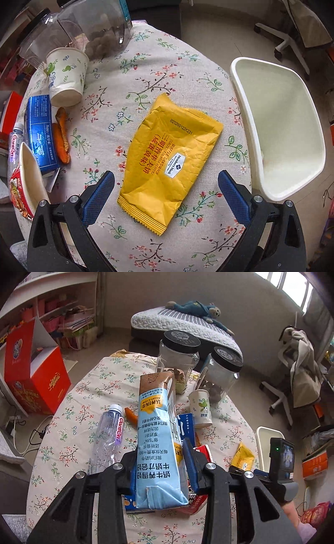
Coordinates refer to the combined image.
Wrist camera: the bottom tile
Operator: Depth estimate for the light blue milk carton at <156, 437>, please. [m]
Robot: About 0.090m.
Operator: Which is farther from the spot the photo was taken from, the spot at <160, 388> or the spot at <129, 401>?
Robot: The spot at <129, 401>.
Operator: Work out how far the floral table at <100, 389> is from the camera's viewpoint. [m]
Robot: About 0.341m.
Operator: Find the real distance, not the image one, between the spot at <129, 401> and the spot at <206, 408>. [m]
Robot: About 0.198m.
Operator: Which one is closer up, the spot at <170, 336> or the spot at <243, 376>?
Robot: The spot at <170, 336>.
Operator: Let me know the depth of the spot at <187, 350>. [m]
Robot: About 0.259m.
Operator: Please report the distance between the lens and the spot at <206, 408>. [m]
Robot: About 0.291m.
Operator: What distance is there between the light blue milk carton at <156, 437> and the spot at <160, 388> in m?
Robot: About 0.045m.
